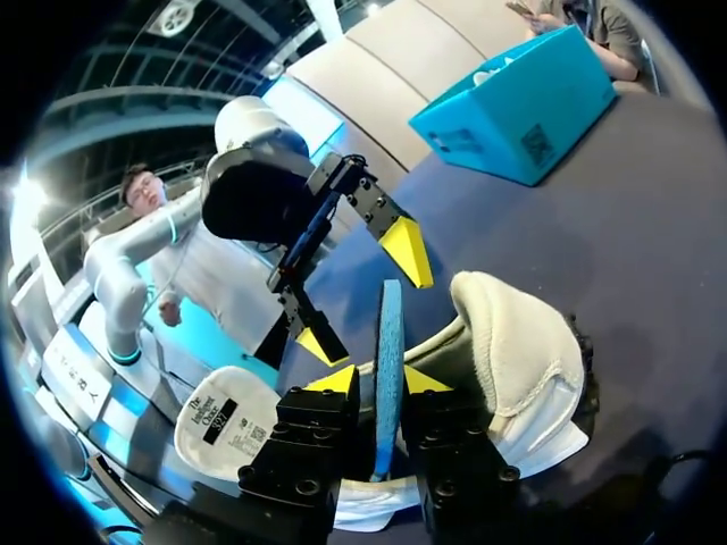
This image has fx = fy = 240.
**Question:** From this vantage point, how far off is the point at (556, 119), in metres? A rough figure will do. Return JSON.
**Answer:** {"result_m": 0.19}

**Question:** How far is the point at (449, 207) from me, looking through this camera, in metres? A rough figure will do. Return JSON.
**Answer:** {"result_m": 0.39}

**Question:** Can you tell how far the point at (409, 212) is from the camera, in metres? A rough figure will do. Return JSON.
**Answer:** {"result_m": 0.51}

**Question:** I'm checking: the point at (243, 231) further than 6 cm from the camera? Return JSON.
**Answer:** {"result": true}

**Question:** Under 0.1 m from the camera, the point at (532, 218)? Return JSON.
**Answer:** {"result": false}

